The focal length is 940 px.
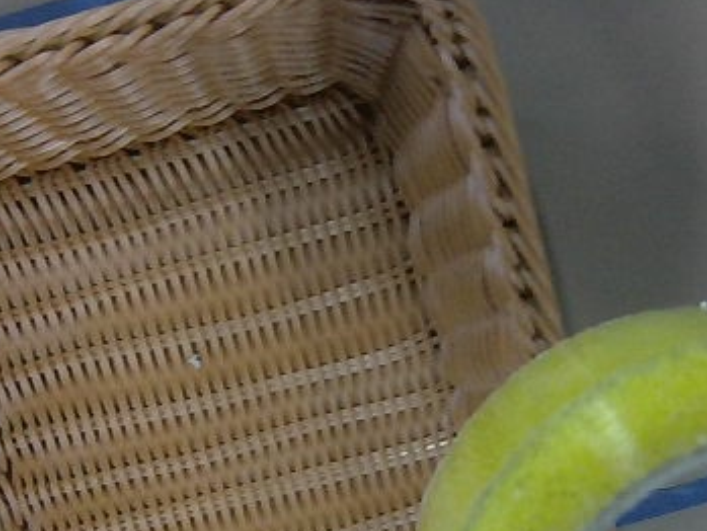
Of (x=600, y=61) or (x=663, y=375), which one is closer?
(x=663, y=375)

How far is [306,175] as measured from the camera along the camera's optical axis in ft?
1.105

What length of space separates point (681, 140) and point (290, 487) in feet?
0.619

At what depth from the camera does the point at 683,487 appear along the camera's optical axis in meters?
0.341

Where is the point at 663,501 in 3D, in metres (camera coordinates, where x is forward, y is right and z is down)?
(0.342, 0.116, 0.088)

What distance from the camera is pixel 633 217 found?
33.5cm

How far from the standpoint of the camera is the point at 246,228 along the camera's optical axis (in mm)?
339

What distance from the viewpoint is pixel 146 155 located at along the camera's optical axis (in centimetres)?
34.2

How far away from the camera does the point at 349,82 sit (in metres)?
0.330

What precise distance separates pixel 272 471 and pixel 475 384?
8.5 centimetres

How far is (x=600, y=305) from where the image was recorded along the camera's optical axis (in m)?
0.337

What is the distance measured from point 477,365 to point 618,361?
0.572ft

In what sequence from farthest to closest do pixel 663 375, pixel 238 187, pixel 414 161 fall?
pixel 238 187 → pixel 414 161 → pixel 663 375

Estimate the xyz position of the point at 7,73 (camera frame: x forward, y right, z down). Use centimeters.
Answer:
(27.9, -10.0, -5.5)

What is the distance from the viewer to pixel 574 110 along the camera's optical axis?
335mm

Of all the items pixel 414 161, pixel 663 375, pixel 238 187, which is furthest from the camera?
pixel 238 187

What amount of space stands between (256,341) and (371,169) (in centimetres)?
7.5

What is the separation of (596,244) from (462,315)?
0.064 metres

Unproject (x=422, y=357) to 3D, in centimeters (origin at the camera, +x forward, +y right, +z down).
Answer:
(33.7, 2.5, 3.3)

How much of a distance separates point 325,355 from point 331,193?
0.058 m

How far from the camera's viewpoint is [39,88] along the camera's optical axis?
0.950 feet

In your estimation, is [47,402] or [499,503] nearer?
[499,503]

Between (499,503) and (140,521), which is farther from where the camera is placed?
(140,521)
